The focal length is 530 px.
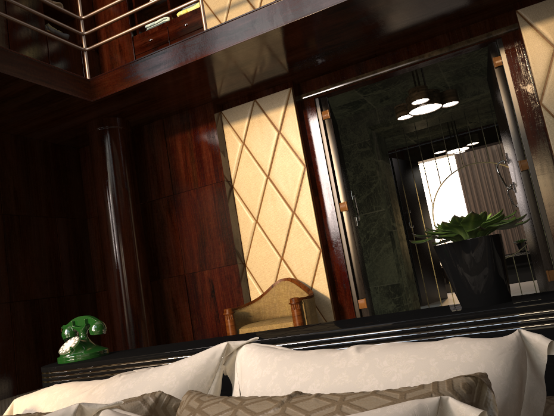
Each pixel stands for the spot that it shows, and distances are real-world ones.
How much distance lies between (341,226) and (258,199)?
624 mm

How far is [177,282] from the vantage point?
3954 millimetres

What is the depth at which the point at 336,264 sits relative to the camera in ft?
12.0

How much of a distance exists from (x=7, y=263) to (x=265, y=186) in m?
1.86

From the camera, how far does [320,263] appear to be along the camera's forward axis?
358cm

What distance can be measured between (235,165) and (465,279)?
9.48ft

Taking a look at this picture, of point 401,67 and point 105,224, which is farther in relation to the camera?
point 105,224

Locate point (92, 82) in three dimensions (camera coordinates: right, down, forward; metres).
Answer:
(-1.25, -0.85, 3.58)

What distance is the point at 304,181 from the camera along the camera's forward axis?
367 centimetres

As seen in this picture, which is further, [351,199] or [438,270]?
[438,270]

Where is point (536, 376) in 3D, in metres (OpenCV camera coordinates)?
(0.41, 0.26, 0.83)

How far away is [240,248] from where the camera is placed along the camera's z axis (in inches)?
151

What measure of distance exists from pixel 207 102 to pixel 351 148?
1.80 meters

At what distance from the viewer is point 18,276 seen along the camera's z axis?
3.70 meters

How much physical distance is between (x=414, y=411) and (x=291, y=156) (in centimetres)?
321

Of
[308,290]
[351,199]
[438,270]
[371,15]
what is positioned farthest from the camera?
[438,270]

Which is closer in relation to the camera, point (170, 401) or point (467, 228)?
point (170, 401)

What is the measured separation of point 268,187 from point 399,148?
2.07m

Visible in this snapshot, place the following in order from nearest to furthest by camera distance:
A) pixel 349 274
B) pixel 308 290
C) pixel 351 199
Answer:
1. pixel 308 290
2. pixel 349 274
3. pixel 351 199

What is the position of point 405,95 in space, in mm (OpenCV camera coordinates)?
(1196, -1041, 4878)

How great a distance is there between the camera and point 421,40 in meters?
3.47

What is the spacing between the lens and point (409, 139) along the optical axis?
5.28m

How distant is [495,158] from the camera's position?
493 cm
